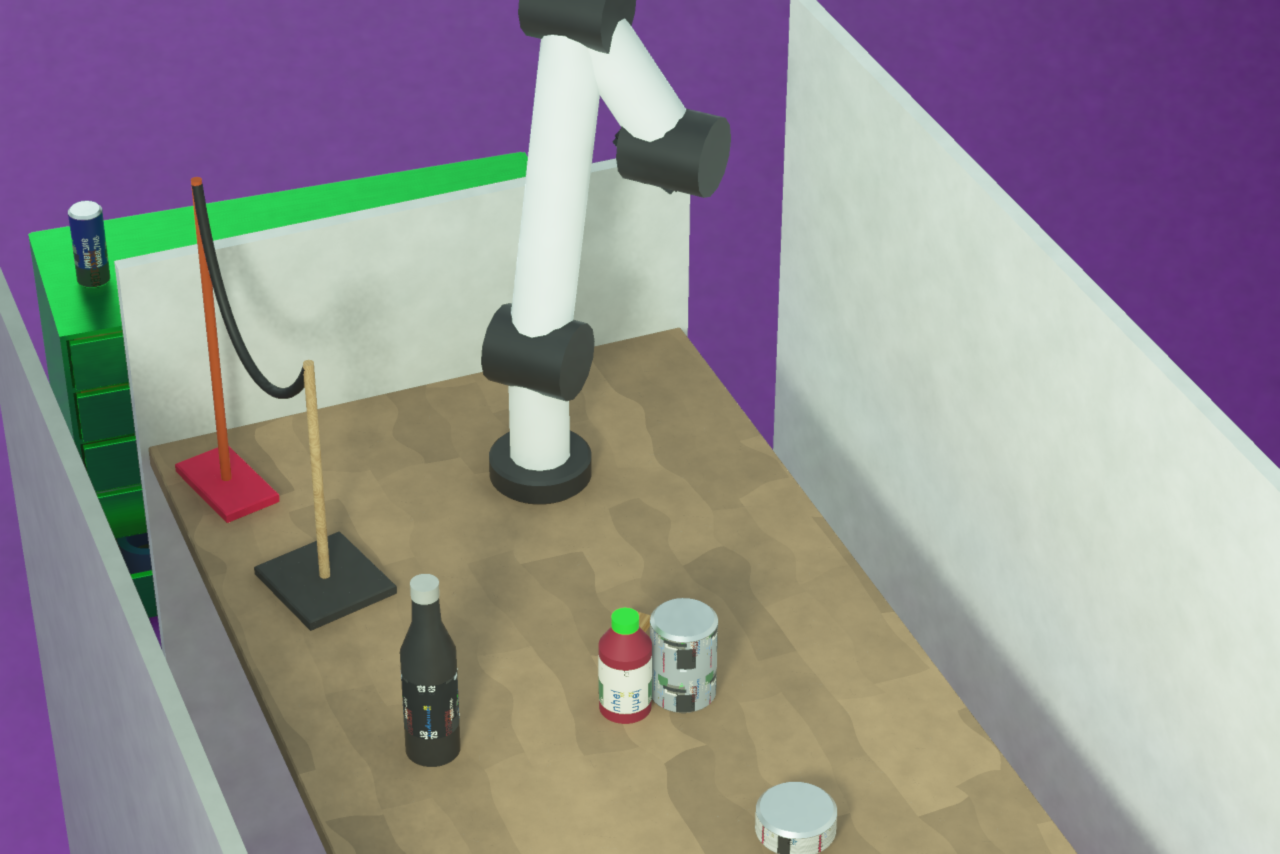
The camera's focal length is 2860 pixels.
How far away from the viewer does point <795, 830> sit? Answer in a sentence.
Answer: The camera is separated from point <795, 830> by 2.96 meters.
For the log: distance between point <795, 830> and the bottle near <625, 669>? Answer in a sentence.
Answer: From point <795, 830> to the bottle near <625, 669> it is 0.27 meters.
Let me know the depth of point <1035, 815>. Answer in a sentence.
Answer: From the viewpoint of this photo, point <1035, 815> is 3.03 meters away.
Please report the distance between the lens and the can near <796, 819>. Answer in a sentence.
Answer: Judging by eye, the can near <796, 819> is 2.97 meters from the camera.
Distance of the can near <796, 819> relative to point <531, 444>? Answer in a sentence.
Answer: The distance of point <531, 444> from the can near <796, 819> is about 0.68 meters.
